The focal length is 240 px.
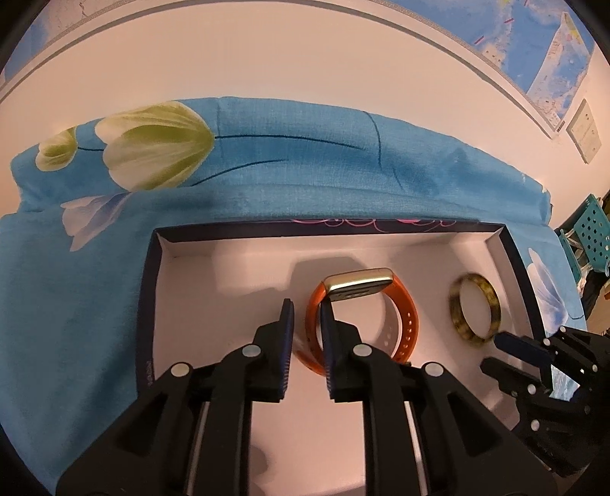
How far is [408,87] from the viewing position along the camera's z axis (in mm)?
167

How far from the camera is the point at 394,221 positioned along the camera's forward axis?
0.465 ft

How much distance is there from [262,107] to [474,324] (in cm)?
24.8

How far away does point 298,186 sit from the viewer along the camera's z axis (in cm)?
16.6

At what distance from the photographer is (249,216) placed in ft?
0.48

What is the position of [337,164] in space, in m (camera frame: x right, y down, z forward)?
(0.029, -0.076, 0.206)

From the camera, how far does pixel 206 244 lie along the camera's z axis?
0.414 feet

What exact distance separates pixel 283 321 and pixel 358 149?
0.17 m

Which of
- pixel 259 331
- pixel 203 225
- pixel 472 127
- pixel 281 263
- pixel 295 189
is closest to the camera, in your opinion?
pixel 259 331

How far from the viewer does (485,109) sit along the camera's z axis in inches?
6.94

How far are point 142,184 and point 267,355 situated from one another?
0.21 meters

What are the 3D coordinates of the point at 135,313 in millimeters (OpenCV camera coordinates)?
(-99, 39, 105)

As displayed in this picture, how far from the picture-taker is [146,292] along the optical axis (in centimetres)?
9.7

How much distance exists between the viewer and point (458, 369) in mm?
125

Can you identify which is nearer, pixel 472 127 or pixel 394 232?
pixel 394 232

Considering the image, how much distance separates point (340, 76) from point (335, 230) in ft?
0.45

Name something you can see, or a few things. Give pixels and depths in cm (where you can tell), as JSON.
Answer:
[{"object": "shallow dark-rimmed box", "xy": [150, 290], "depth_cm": 10.1}, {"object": "orange watch band", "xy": [408, 316]}]

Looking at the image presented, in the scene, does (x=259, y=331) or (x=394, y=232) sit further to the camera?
(x=394, y=232)
